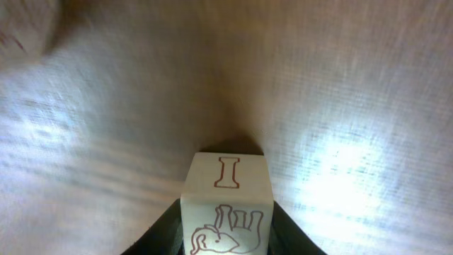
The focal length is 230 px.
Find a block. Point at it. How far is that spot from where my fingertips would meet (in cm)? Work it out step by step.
Where the fingertips would meet: pixel (223, 211), depth ≈ 9.5 cm
Block: pixel (227, 197), depth ≈ 7.7 cm
Forward = object depth − fingertip depth = 7.7 − 9.5 = -1.8 cm
Right of the fingertips ≈ 0.1 cm
Down from the fingertips ≈ -1.1 cm
Straight-line distance = √(forward² + right² + down²) = √((-1.8)² + 0.1² + (-1.1)²) = 2.1 cm
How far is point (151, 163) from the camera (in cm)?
10.9
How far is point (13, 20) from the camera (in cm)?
8.4
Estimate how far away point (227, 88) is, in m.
0.088
